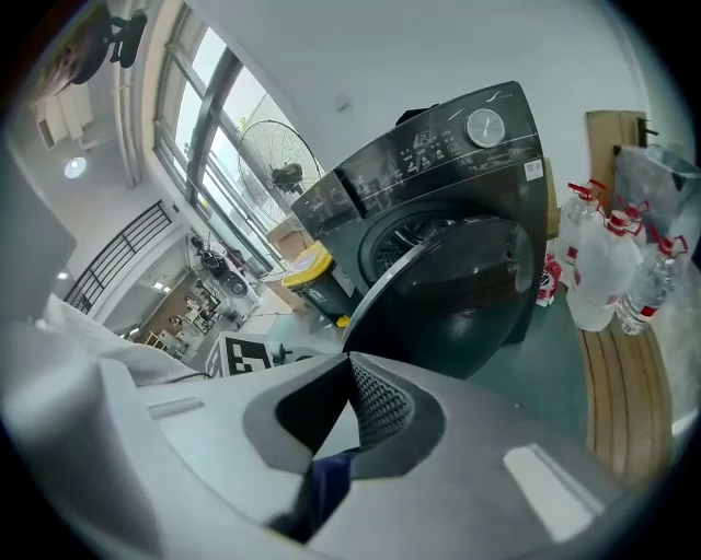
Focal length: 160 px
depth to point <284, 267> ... 1516 millimetres
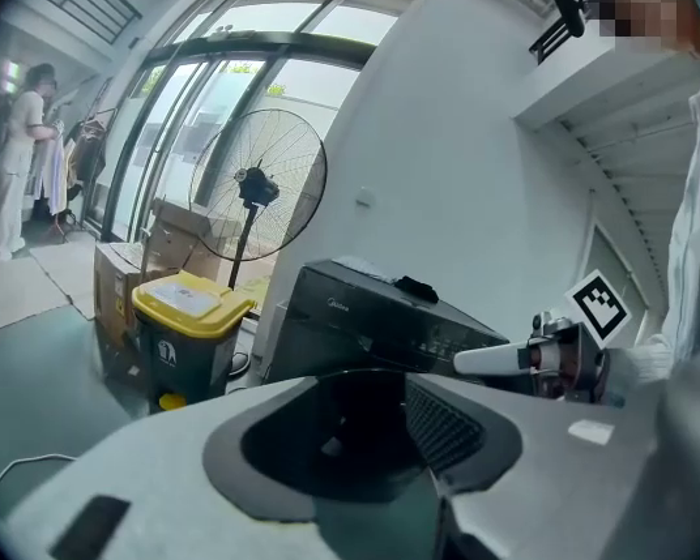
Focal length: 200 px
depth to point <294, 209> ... 1128 millimetres
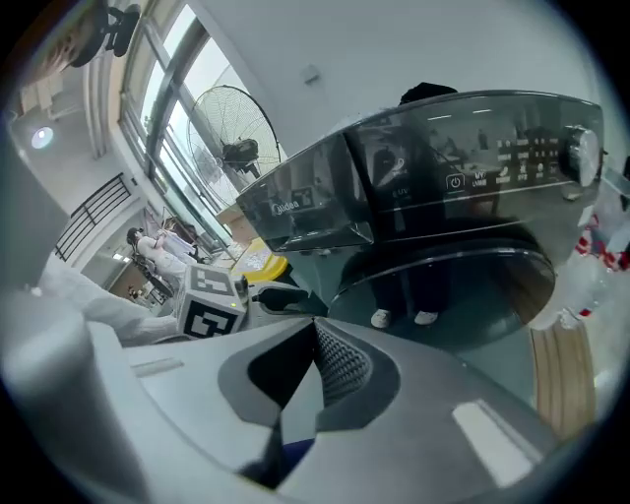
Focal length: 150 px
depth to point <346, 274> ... 259 millimetres
